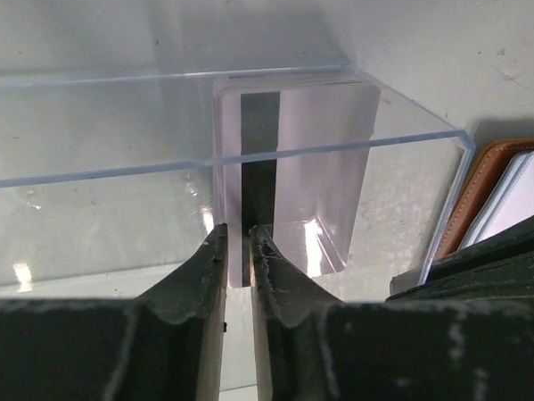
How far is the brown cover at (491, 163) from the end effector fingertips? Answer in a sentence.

The brown cover at (491, 163) is 12.2 centimeters away.

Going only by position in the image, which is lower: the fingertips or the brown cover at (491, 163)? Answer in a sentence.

The fingertips are lower in the image.

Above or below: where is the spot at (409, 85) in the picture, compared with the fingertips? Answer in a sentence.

The spot at (409, 85) appears above the fingertips in the picture.

